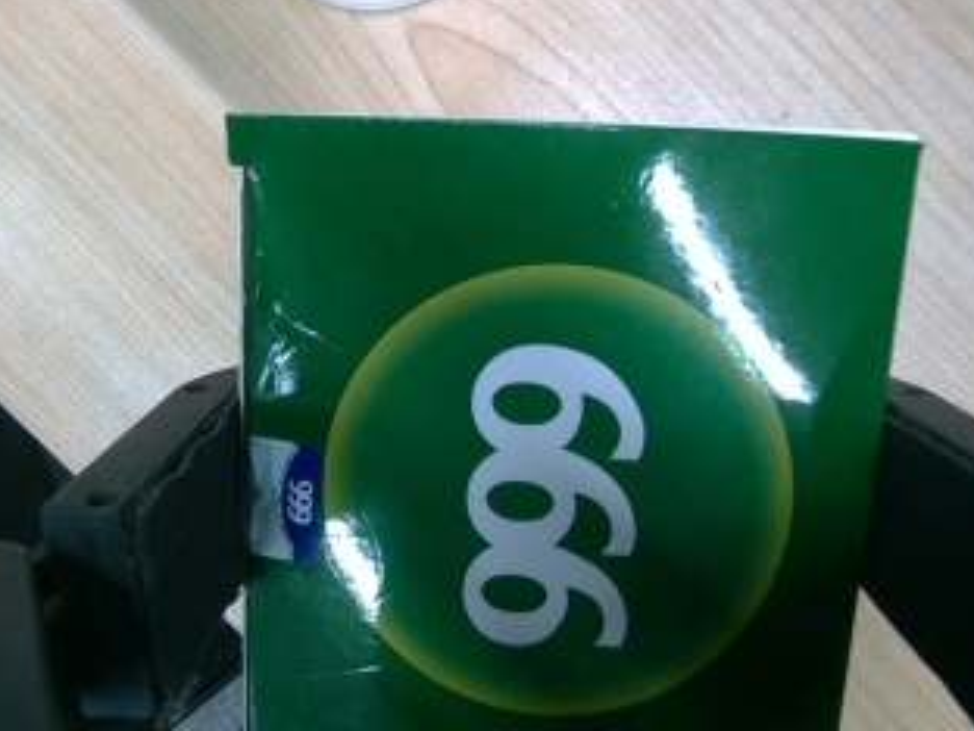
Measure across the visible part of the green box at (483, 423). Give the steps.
True size ≈ 7.2 cm
Opposite edges: (248, 423), (881, 423)
Apparent size = 881 - 248 = 633 px
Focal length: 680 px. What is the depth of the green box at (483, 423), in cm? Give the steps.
Distance from the camera = focal length · true size / apparent size = 680 · 7.2 / 633 = 7.7 cm
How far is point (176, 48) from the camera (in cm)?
15.0
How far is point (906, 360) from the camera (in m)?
0.148
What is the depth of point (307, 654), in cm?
8.2
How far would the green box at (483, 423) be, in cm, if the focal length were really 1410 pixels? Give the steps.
Distance from the camera = focal length · true size / apparent size = 1410 · 7.2 / 633 = 16.0 cm
